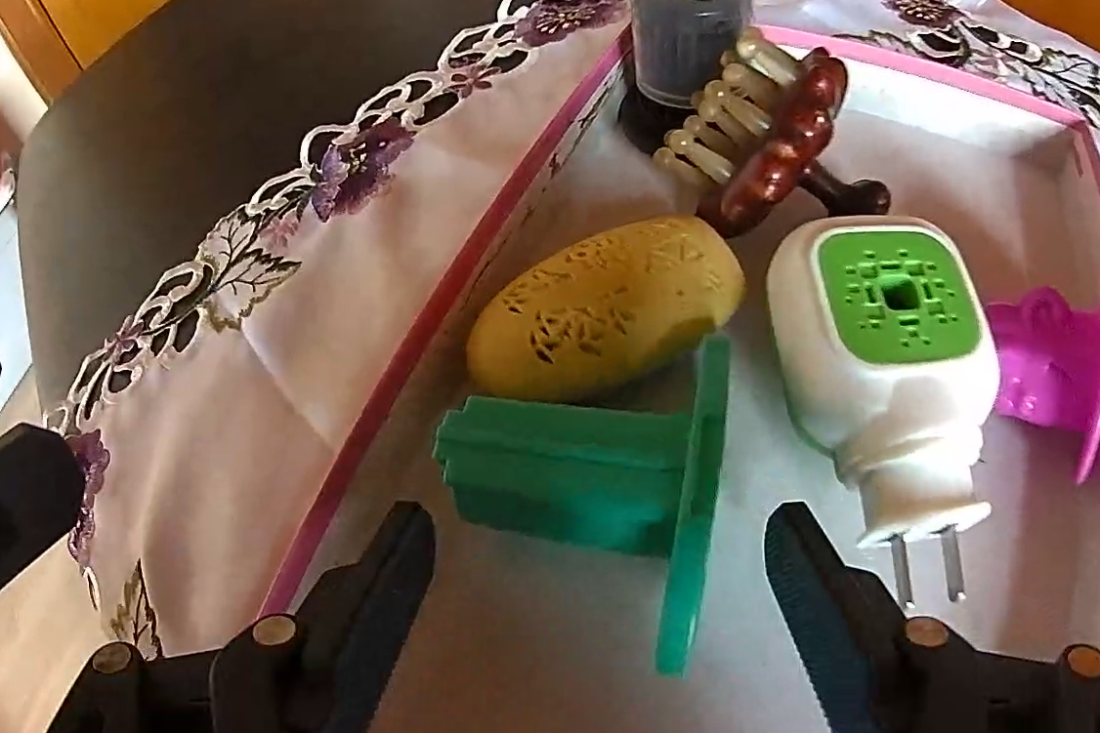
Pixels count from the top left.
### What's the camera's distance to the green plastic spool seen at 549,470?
11.8 centimetres

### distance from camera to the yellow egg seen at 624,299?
14.4 centimetres

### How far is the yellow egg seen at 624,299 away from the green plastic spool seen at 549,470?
4.8 centimetres

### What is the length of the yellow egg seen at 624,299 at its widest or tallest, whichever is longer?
7.3 centimetres

